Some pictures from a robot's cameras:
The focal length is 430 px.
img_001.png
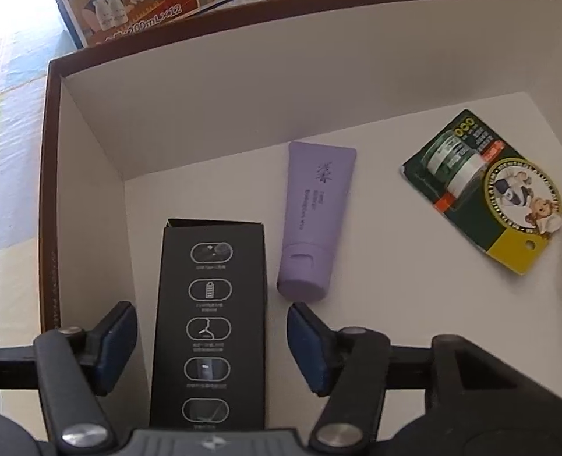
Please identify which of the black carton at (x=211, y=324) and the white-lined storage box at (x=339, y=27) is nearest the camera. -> The black carton
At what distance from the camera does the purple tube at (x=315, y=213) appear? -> 9.8 inches
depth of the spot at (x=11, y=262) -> 10.3 inches
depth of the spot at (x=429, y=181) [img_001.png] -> 10.9 inches
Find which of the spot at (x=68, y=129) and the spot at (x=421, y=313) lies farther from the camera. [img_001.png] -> The spot at (x=421, y=313)
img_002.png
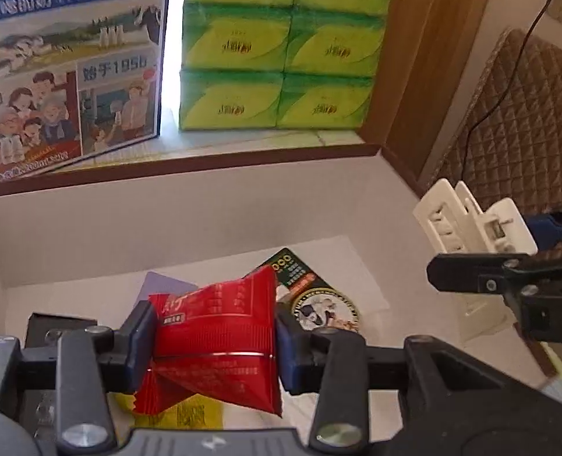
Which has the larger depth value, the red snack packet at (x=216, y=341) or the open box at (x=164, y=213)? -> The open box
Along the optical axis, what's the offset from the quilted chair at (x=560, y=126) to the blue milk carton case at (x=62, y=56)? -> -13.4 inches
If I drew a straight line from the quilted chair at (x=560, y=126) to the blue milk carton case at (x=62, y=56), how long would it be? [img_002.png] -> 32.5 inches
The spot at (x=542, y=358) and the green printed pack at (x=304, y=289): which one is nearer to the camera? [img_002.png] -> The spot at (x=542, y=358)
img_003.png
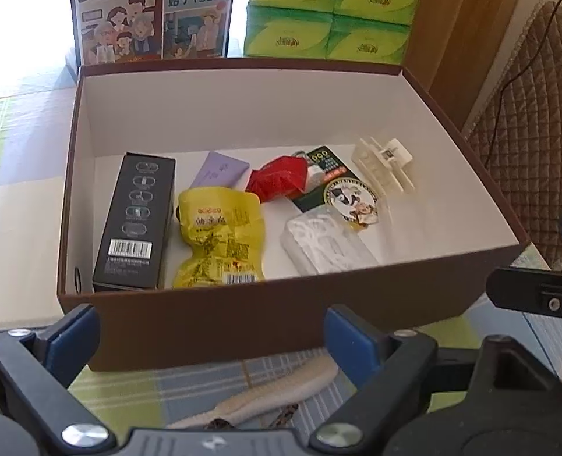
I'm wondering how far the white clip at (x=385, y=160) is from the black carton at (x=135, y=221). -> 11.0 inches
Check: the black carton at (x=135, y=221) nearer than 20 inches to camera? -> Yep
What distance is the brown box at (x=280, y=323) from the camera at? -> 11.3 inches
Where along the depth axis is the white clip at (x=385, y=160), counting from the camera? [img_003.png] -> 18.0 inches
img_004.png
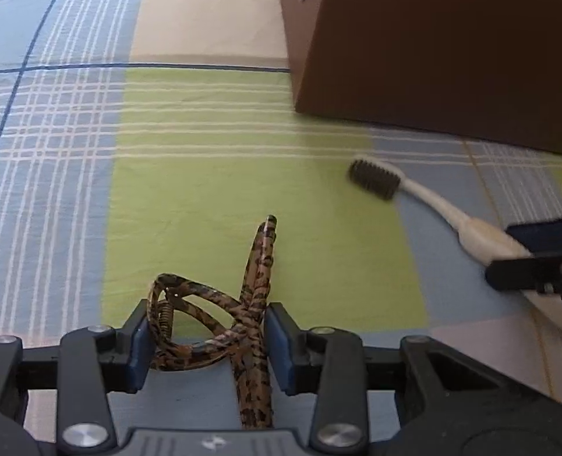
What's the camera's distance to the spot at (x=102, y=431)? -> 2.4 inches
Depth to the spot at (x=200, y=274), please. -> 7.4 inches
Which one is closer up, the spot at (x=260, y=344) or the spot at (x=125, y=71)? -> The spot at (x=260, y=344)
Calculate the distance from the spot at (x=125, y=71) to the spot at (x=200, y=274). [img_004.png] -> 5.7 inches
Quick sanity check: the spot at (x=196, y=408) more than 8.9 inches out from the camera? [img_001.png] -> Nope
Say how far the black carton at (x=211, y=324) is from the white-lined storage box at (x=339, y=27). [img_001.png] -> 6.5 inches
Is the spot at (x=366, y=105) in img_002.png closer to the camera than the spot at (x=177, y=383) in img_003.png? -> Nope
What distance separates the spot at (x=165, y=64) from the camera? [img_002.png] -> 19.2 inches
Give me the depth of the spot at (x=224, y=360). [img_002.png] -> 4.8 inches
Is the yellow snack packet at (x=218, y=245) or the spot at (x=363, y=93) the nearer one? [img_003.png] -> The yellow snack packet at (x=218, y=245)
